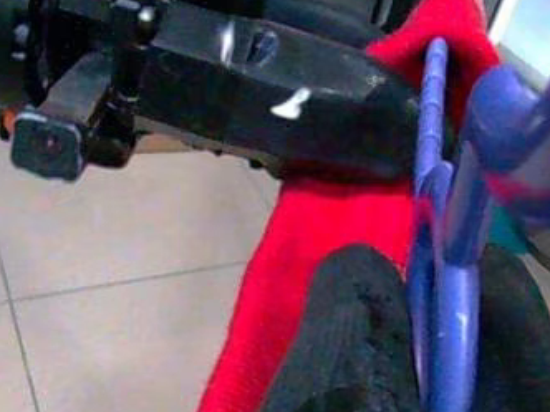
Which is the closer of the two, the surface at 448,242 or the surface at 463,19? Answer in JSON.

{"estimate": "surface at 448,242"}

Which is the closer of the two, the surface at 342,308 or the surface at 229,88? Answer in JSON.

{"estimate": "surface at 342,308"}

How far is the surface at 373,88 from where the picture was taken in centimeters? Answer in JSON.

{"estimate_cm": 13.3}

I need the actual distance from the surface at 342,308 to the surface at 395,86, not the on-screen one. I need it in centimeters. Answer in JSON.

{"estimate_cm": 7.6}

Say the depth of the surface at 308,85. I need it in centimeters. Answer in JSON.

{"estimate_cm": 13.4}

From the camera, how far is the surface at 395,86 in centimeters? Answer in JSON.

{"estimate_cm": 13.4}

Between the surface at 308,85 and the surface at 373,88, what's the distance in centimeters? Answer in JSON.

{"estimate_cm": 1.3}

